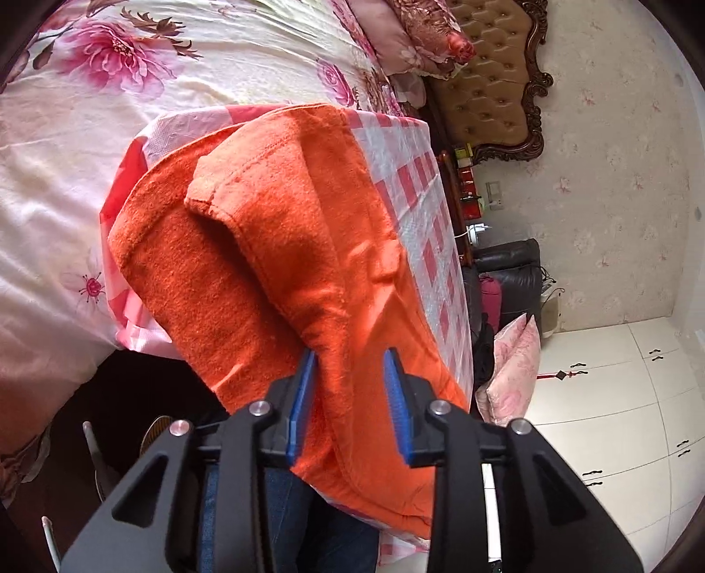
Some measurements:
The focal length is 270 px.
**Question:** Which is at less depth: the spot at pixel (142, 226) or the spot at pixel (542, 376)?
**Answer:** the spot at pixel (142, 226)

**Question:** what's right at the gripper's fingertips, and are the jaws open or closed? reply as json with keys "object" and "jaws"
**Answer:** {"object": "orange cloth", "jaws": "open"}

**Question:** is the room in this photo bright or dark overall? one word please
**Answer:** bright

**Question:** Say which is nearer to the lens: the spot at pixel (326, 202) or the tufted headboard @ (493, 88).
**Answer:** the spot at pixel (326, 202)

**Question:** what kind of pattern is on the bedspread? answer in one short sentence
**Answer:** it has pink flowers printed on a pale background.

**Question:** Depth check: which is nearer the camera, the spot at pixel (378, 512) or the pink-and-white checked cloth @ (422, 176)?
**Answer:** the spot at pixel (378, 512)

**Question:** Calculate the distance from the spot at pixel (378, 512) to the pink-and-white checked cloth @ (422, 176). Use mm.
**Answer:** 464mm

